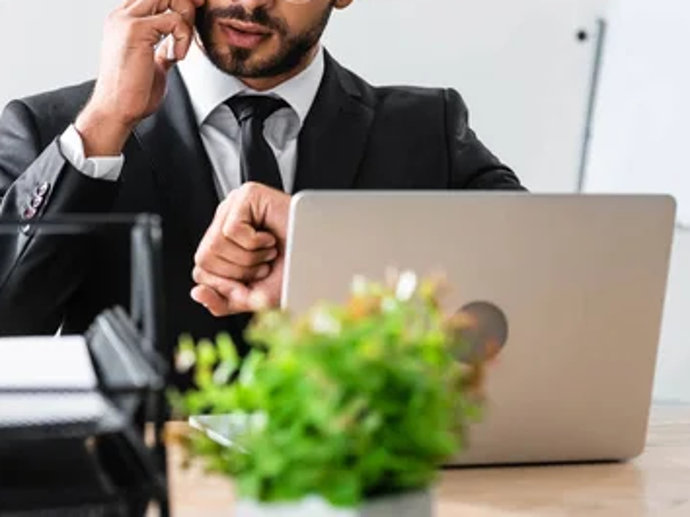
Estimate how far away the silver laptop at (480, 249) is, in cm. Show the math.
Opposite edges: (228, 301), (663, 307)
Real span: about 30.8 cm
Span in the image = sqrt((663 - 228)^2 + (307 - 301)^2) = 435 px
Focal length: about 2420 px
Depth = focal length * real span / span in the image = 2420 * 30.8 / 435 = 171.3 cm
